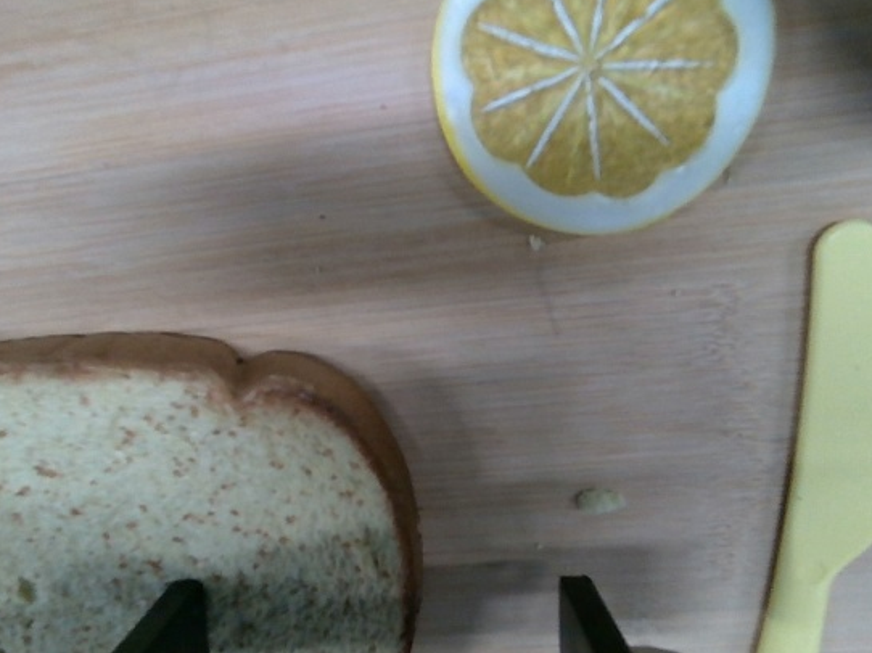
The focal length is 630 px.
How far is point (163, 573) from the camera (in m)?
0.144
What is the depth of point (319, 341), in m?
0.137
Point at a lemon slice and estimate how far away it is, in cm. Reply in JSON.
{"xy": [596, 95], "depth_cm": 11.1}
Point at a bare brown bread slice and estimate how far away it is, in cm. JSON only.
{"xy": [89, 472], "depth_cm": 13.5}
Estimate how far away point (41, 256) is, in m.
0.135
